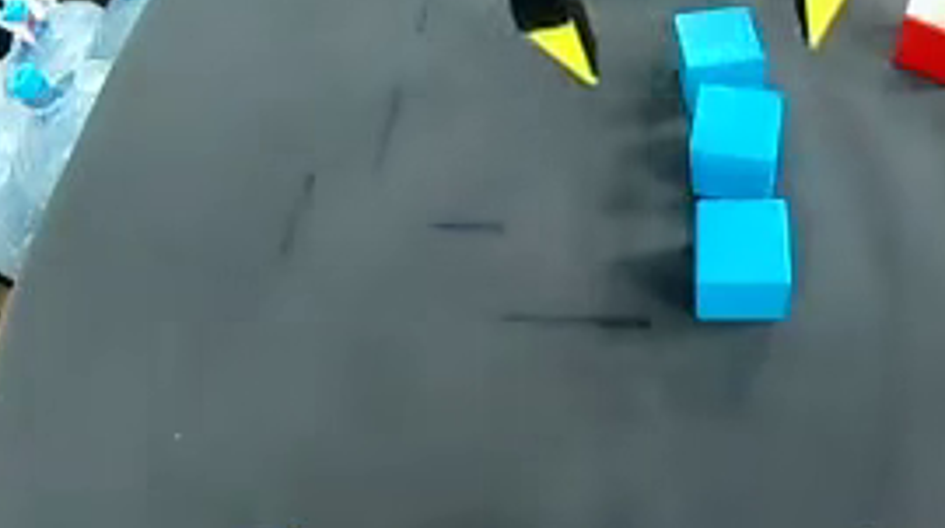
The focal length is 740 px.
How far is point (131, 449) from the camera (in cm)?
26.5
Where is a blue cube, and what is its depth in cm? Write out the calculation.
Location: (743, 274)
Edges: (743, 201), (743, 319)
Size in pixels = 319 - 201 = 118 px
Real size ~ 3.8 cm
Depth = focal length * real size / size in pixels = 740 * 3.8 / 118 = 23.8 cm
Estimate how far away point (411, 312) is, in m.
0.271
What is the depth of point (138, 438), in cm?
26.7
